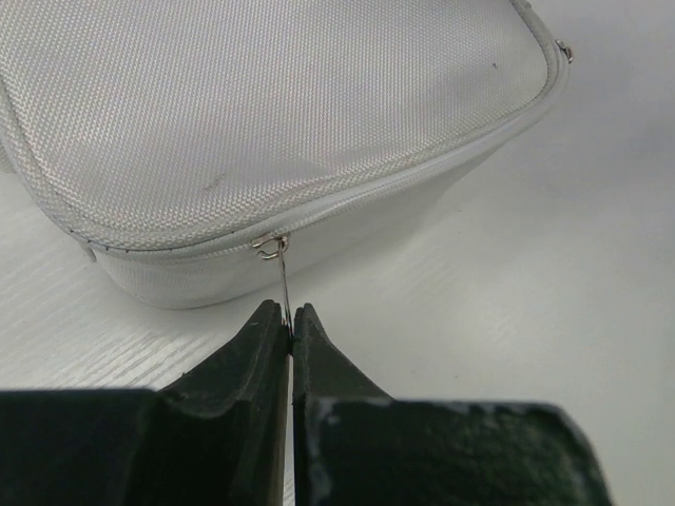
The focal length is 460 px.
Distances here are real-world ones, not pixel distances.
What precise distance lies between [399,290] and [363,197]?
0.11 metres

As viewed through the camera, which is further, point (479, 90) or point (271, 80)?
point (479, 90)

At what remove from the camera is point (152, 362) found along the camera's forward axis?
0.664 ft

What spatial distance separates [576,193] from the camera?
0.32 m

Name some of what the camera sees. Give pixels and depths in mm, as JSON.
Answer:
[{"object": "bag", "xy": [255, 106], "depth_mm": 151}]

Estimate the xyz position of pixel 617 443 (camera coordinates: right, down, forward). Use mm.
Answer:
(157, 107, 265)

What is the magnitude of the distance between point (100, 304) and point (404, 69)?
0.17m

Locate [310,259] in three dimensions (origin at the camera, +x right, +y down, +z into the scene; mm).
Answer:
(-15, 3, 235)

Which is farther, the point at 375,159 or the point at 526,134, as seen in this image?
the point at 526,134

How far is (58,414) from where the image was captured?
0.03m

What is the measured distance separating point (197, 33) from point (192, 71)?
17 mm

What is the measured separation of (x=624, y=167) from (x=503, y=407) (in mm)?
370

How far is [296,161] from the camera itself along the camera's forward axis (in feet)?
0.48

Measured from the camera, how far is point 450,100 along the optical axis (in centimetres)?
17.7

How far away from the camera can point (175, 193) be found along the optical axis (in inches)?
5.25

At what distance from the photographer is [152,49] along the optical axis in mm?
149

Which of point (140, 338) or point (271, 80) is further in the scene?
point (140, 338)

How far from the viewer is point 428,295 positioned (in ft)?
0.84
